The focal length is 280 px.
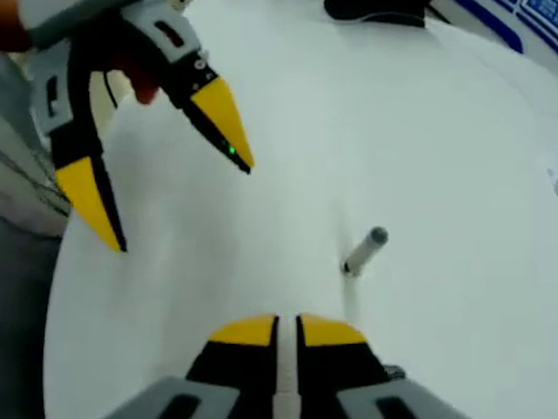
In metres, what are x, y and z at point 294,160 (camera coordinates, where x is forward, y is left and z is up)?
(0.243, -0.013, 0.044)

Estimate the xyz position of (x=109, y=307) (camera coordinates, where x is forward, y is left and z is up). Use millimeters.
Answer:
(170, 126, -76)

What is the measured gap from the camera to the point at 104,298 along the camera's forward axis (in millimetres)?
173

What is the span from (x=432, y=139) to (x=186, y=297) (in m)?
0.286

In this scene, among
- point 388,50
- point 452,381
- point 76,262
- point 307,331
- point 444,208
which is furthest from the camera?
point 388,50

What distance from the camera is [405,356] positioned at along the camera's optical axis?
163 mm

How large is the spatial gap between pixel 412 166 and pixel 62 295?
337mm

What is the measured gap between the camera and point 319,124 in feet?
0.875

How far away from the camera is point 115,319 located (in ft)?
0.545

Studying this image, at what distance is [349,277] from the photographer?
0.632 ft

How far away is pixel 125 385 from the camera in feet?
0.470

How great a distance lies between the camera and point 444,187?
23.5cm

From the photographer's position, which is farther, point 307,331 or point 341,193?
point 341,193

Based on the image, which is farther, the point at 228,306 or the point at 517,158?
the point at 517,158

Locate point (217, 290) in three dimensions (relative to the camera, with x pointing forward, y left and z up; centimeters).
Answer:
(18.4, 4.3, -5.7)

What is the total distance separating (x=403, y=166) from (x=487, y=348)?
18.8 cm

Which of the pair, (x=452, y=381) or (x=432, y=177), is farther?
(x=432, y=177)

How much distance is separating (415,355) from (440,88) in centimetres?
34.6

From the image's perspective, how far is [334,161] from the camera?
244mm

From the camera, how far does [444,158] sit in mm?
253

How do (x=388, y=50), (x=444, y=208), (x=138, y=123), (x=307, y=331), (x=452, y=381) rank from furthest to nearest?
(x=388, y=50), (x=138, y=123), (x=444, y=208), (x=452, y=381), (x=307, y=331)

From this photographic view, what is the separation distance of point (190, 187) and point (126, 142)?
96 millimetres

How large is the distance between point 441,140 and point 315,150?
0.153 metres
